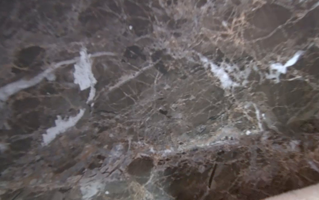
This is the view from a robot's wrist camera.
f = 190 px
Camera distance of point (120, 40) in mm? Looking through the camera, point (120, 40) is about 122 millimeters away.
Camera distance of point (110, 21) in mm? Looking through the camera, point (110, 21) is about 123 millimeters away.
Camera distance of point (303, 183) in mm? Looking through the camera, point (303, 183) is about 124 millimeters away.
Camera distance of point (124, 197) in mm? Looking through the camera, point (124, 197) is about 121 millimeters away.
Camera distance of point (175, 143) in mm? Looking through the camera, point (175, 143) is about 122 millimeters away.
Camera distance of point (170, 93) in mm? Looking through the camera, point (170, 93) is about 123 millimeters away.
If I'm looking through this camera, how far away is point (231, 106) in mm? As far as I can tell, point (231, 106) is 123 millimeters from the camera.
